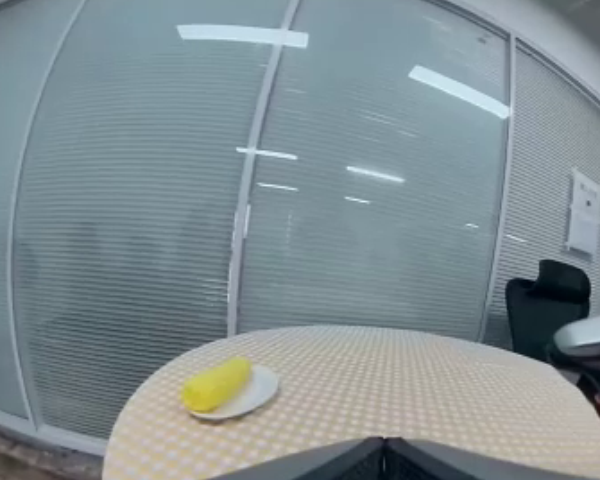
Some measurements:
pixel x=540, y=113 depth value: 106 centimetres
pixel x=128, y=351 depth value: 96 centimetres
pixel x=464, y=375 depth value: 45 centimetres
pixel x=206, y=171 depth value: 101 centimetres
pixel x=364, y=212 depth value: 101 centimetres
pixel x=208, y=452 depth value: 24 centimetres
